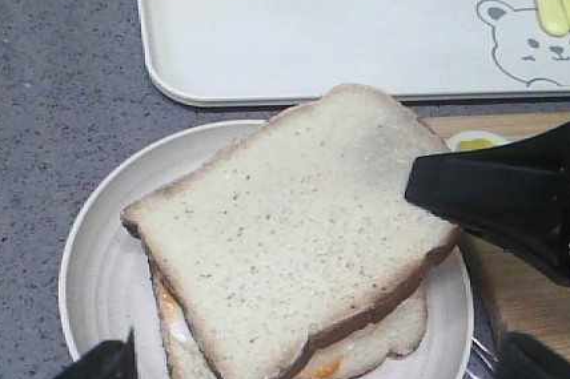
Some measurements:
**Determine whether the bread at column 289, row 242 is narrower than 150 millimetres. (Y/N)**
Y.

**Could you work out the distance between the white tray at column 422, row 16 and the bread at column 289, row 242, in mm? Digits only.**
275

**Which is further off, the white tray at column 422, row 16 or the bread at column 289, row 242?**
white tray

